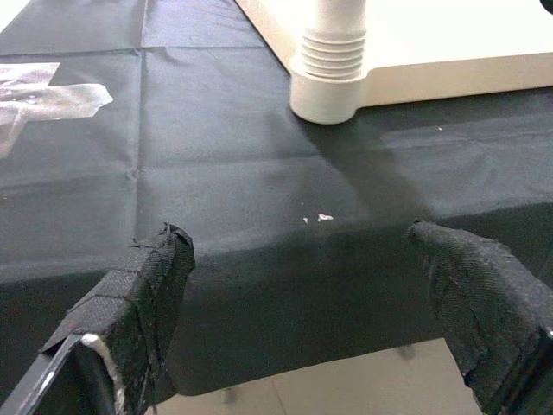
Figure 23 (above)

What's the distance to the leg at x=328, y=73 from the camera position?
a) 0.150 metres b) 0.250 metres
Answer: b) 0.250 metres
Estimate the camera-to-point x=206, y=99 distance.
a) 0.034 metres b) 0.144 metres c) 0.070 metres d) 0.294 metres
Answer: d) 0.294 metres
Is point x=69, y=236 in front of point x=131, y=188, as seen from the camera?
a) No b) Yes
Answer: b) Yes
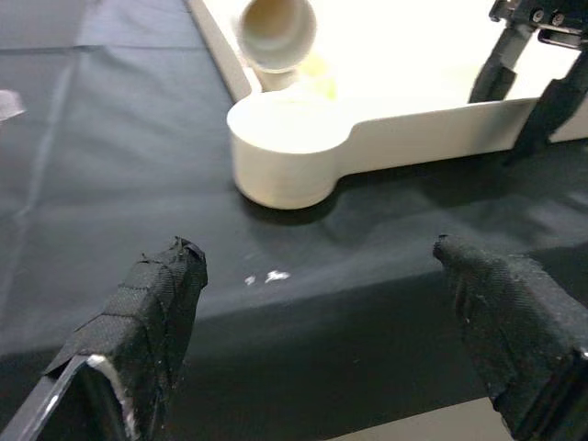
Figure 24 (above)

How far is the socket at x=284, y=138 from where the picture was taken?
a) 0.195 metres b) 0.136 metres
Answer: a) 0.195 metres
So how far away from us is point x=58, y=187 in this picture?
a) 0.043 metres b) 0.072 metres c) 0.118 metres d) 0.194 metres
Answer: d) 0.194 metres
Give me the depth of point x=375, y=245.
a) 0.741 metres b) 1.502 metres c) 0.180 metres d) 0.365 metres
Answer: c) 0.180 metres
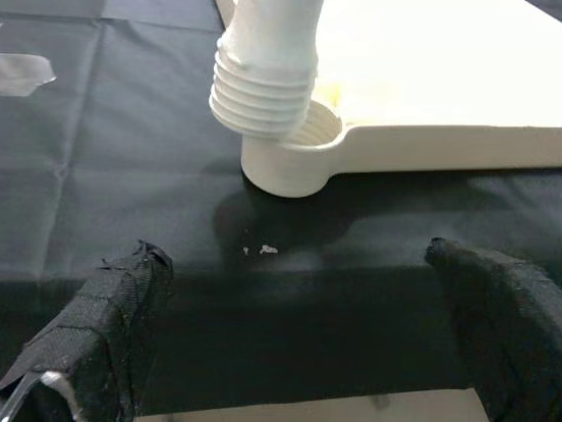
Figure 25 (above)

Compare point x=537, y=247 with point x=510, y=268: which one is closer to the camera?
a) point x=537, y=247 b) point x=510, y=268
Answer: b) point x=510, y=268
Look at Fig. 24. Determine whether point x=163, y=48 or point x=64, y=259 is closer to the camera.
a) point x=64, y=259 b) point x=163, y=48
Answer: a) point x=64, y=259
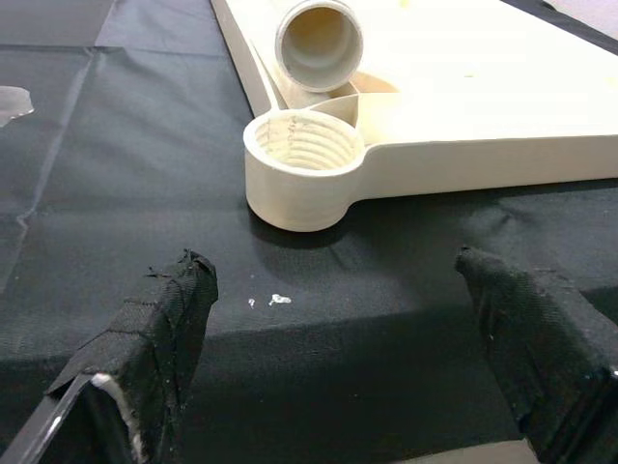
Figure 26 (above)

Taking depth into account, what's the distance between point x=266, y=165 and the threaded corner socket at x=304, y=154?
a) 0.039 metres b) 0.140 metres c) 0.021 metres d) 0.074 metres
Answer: a) 0.039 metres
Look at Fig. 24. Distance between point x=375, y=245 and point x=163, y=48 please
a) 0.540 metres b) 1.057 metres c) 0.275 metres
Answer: c) 0.275 metres
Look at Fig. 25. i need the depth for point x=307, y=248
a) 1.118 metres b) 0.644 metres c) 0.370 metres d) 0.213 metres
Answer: d) 0.213 metres
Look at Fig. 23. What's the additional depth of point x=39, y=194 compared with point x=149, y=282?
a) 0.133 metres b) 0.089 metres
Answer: a) 0.133 metres
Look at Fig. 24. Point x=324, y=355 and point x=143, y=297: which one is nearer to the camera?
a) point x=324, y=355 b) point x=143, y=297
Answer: b) point x=143, y=297
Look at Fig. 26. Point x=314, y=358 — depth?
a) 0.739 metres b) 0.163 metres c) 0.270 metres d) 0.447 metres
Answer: b) 0.163 metres
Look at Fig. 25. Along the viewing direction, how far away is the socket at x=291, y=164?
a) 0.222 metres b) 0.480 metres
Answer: a) 0.222 metres
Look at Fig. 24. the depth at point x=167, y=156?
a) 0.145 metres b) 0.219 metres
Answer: b) 0.219 metres
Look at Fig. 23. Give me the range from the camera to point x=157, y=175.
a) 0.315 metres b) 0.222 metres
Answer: b) 0.222 metres
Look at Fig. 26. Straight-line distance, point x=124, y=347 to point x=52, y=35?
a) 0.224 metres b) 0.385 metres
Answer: b) 0.385 metres
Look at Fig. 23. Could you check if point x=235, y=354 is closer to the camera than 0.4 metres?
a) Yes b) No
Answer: a) Yes
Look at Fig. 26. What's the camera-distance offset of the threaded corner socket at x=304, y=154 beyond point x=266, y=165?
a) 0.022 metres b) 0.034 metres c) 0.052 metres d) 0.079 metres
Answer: b) 0.034 metres
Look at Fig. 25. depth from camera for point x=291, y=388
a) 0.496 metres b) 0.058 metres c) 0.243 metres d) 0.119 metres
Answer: c) 0.243 metres
